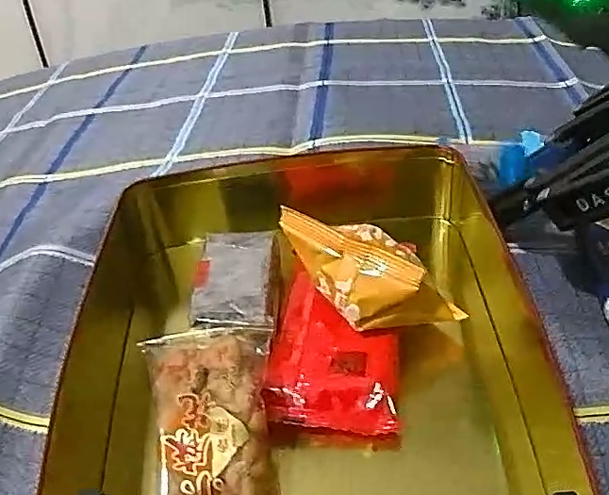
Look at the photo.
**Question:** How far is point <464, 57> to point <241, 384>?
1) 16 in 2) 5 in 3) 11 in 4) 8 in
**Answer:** 1) 16 in

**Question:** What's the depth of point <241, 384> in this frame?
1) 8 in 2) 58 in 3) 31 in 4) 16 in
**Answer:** 1) 8 in

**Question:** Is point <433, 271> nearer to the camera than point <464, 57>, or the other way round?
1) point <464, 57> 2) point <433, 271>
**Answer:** 2) point <433, 271>

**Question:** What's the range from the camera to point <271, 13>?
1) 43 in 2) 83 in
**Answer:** 1) 43 in

